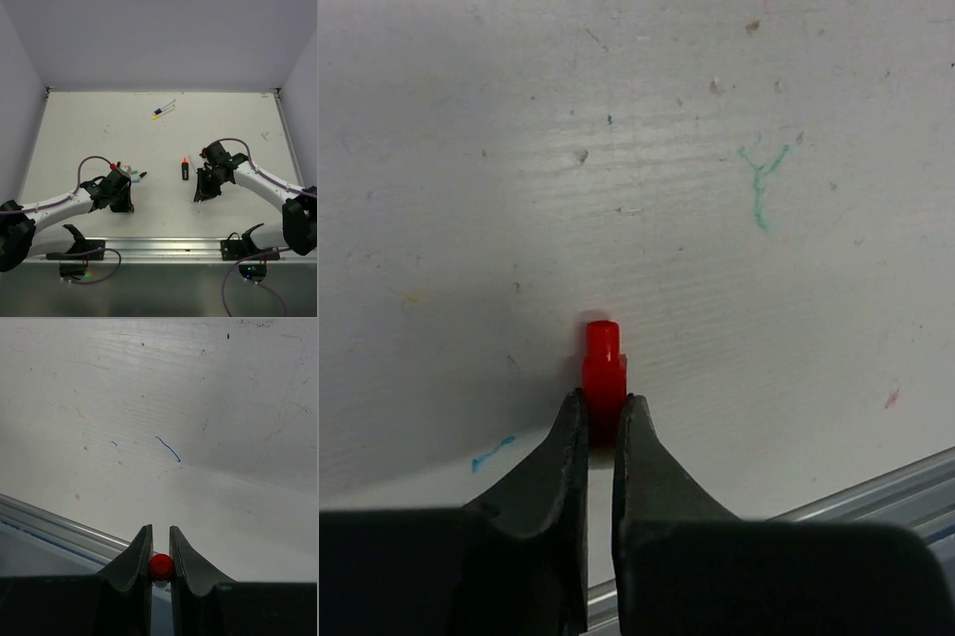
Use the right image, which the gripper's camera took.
Relative to the camera, the small red plastic cap at (602,355) sits at a depth of 5.6 in.
The small red plastic cap at (602,355) has a width of 0.5 in.
The longest visible dimension of the small red plastic cap at (602,355) is 1.4 in.
